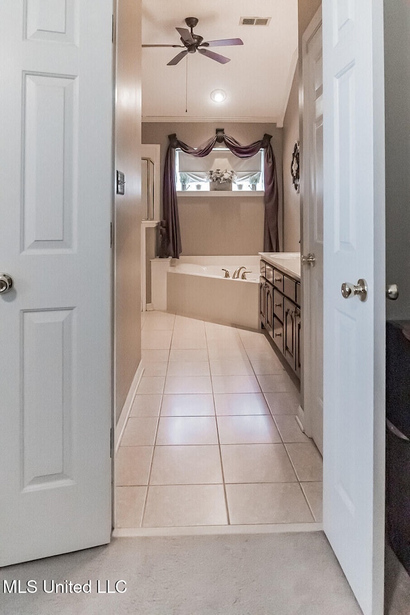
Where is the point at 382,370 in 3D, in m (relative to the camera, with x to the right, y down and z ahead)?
(0.48, 0.17, 1.25)

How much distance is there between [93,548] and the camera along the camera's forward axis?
1602 millimetres

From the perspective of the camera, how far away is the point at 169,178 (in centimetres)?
687

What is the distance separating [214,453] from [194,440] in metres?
0.19

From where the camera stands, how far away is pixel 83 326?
61.5 inches

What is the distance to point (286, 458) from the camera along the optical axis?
2.29m

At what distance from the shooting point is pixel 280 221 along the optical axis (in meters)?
7.07

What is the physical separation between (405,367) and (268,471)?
3.35 feet

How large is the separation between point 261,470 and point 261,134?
19.3ft

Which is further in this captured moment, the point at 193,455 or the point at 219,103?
the point at 219,103

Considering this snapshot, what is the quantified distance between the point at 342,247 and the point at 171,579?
1.17 metres

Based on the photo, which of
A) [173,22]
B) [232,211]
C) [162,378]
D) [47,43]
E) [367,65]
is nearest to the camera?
[367,65]

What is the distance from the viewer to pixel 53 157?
1.50m

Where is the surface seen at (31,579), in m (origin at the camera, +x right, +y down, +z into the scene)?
(-0.54, 0.85, 1.45)

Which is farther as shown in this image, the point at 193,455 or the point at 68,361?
the point at 193,455

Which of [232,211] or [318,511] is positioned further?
[232,211]

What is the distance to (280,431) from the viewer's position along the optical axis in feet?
8.56

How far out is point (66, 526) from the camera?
156 cm

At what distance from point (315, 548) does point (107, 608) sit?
711mm

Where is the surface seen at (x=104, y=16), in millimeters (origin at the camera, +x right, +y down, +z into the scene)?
(-327, -948, 1514)

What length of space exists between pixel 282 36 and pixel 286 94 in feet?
3.81

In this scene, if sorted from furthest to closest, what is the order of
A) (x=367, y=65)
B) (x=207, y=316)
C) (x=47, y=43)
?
(x=207, y=316), (x=47, y=43), (x=367, y=65)

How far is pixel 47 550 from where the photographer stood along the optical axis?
1.54 metres
